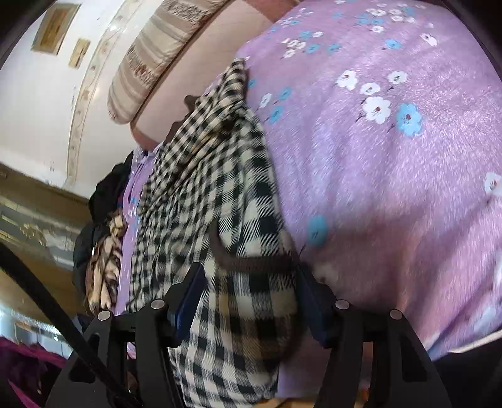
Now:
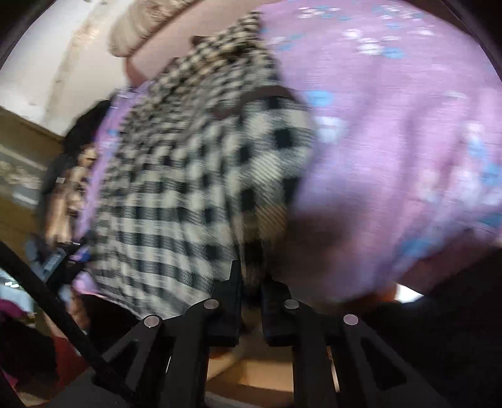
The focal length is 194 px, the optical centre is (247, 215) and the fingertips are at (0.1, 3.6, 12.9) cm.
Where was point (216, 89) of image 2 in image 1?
[213, 191]
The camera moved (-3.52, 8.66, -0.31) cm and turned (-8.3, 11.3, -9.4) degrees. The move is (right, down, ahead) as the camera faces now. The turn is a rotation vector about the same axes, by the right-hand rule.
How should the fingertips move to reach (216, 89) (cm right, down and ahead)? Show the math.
Match in image 1: (213, 191)
Lens distortion: too large to triangulate
Depth by eye ≈ 19.7 cm
Right of the camera ≈ -3.9 cm
Down from the camera ≈ -15.3 cm
From the fingertips = (right, down, depth) - fingertips = (-3.9, -15.3, 19.7) - (0.1, 3.6, 12.9) = (-4.0, -18.9, 6.8) cm
Would the fingertips close on that exact spot? no
